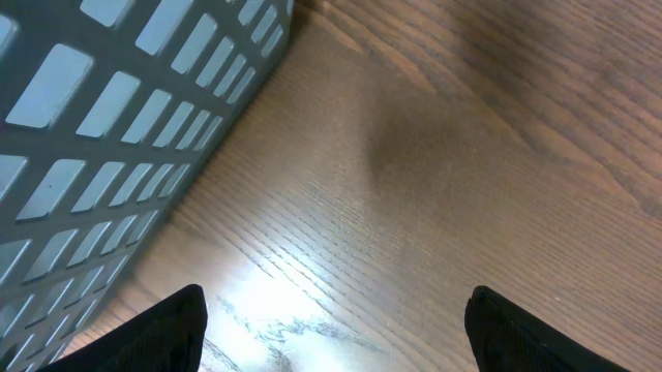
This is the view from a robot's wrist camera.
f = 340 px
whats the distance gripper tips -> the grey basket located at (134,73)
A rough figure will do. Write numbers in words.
One hundred five millimetres.

